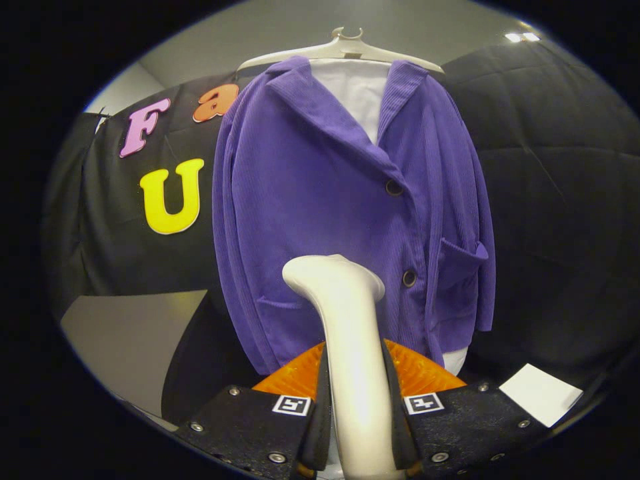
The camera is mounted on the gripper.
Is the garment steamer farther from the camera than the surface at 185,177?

no

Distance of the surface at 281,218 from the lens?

~25.0 centimetres

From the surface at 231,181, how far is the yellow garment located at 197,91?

no yellow garment visible

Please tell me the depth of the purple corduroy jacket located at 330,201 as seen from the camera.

~25.2 centimetres

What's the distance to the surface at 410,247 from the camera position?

~25.0 centimetres

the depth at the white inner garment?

~24.6 centimetres

